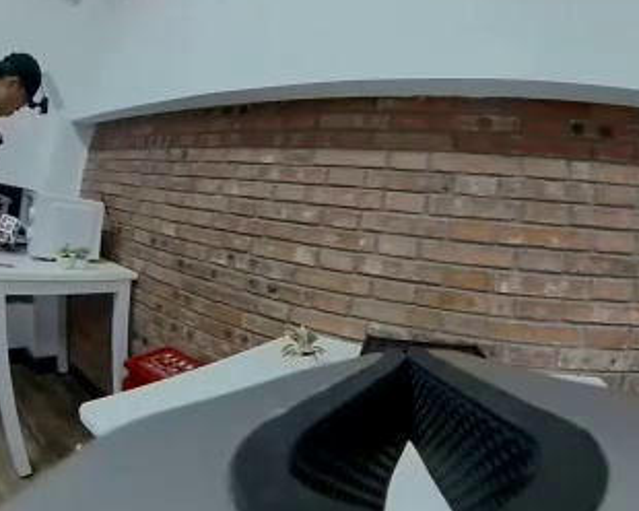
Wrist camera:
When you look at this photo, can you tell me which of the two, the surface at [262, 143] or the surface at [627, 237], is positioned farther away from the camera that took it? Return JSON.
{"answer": "surface at [262, 143]"}
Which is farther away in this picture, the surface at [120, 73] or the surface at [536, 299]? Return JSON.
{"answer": "surface at [120, 73]"}
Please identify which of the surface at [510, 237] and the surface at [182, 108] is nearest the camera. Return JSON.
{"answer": "surface at [510, 237]"}
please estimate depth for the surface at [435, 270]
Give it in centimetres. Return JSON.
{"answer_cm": 74.9}
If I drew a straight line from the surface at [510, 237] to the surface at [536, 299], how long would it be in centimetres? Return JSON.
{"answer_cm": 16.6}
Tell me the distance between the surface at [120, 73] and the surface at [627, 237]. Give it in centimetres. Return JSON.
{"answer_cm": 205.1}
